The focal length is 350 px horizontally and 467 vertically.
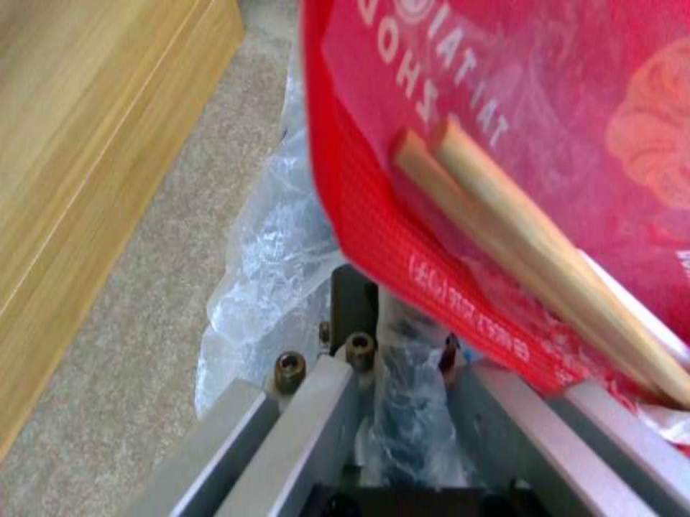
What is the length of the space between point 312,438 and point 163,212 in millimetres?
436

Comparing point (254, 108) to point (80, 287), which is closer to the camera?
point (80, 287)

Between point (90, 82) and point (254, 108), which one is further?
point (254, 108)

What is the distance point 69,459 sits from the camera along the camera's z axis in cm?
36.2

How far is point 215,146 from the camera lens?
1.549 ft

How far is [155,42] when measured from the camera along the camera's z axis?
418mm

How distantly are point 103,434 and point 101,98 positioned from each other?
0.921 ft

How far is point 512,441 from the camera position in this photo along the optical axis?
77 mm

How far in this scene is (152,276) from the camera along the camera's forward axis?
41.9cm

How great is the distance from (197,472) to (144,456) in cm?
36.5

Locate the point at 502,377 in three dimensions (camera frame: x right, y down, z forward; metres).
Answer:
(0.040, 0.022, 0.087)

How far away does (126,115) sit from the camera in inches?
15.39

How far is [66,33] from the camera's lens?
1.378 feet

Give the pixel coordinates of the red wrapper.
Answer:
(503, 128)

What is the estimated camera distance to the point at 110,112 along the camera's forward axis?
0.388 metres

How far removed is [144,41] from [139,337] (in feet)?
0.874

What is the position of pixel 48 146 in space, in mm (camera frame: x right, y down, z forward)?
(-317, -93, 372)

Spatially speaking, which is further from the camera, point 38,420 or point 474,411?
point 38,420
